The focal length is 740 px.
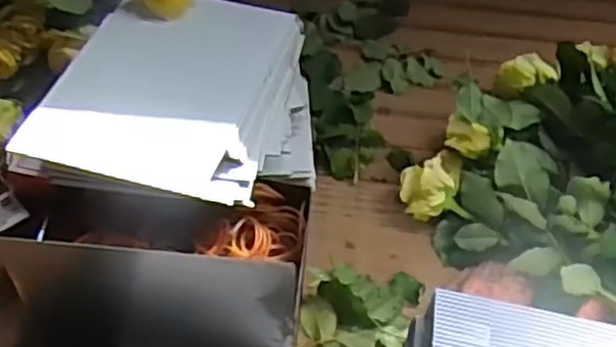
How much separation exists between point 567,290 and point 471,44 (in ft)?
1.187

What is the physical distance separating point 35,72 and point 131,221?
23.9cm

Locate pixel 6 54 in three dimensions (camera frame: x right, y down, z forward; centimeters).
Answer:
(-28.1, -10.9, 71.7)

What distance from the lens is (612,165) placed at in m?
0.669

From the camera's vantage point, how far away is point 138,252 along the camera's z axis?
0.599 meters

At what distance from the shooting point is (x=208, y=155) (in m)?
0.574

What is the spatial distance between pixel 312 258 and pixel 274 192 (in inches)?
2.82

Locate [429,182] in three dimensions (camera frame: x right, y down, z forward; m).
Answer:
(0.116, 0.009, 0.692)

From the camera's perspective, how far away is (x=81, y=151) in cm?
56.1

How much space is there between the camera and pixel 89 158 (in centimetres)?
55.8

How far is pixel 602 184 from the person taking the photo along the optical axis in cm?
64.9

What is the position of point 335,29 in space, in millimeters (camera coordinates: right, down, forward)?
(34, -168, 888)

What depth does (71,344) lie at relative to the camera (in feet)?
1.915

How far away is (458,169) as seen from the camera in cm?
71.0

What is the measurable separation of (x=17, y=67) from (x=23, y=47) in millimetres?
20

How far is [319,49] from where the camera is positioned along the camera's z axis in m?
0.855
